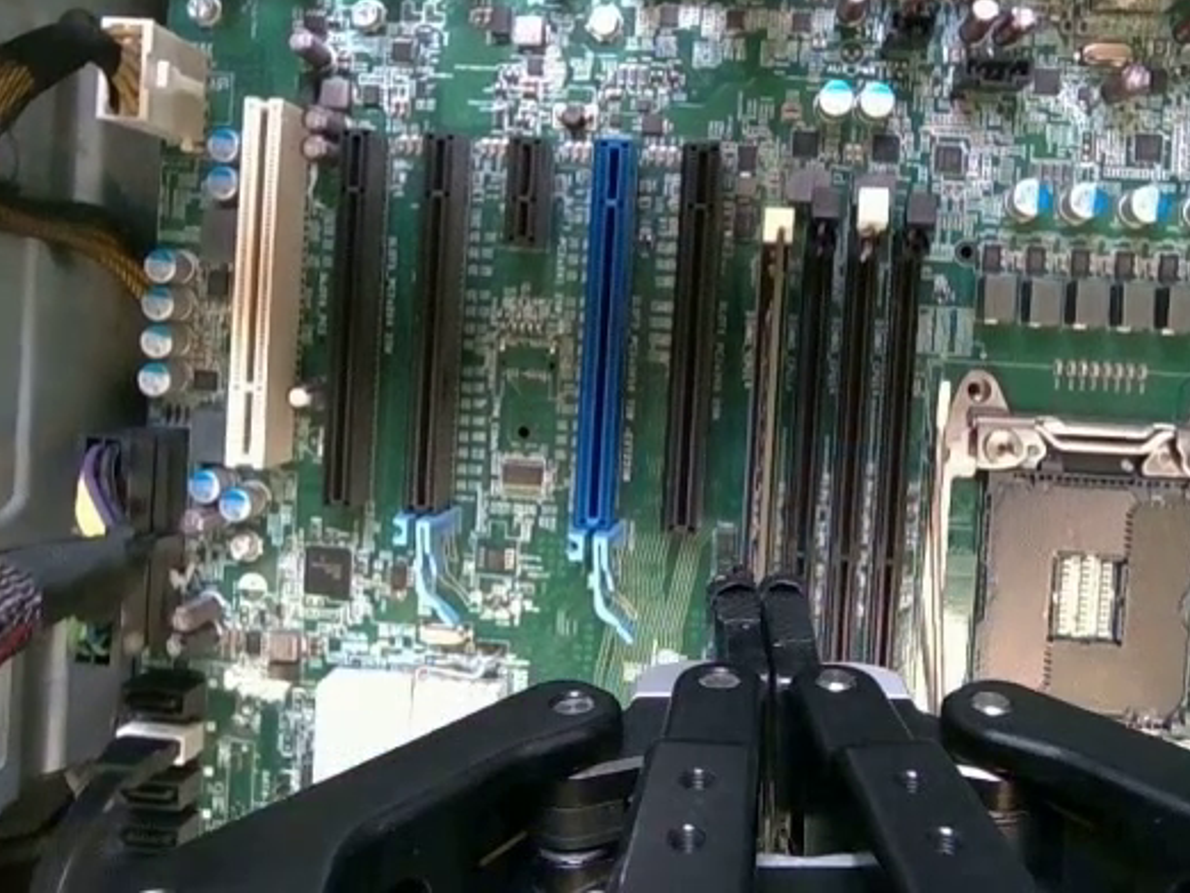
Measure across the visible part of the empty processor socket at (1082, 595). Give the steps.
True size ≈ 4.7 cm
Edge pixels: (983, 589), (1188, 603)
Size in the image = √((1188 - 983)² + (603 - 589)²) = 205 px
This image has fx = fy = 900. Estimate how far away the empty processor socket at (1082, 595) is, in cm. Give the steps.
Distance from the camera = focal length × true size / size in the image = 900 × 4.7 / 205 = 20.6 cm
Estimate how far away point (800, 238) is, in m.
0.209
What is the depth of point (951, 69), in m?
0.210
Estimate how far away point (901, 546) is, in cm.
20.9
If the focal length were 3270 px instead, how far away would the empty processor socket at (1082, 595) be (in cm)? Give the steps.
Distance from the camera = focal length × true size / size in the image = 3270 × 4.7 / 205 = 75.0 cm
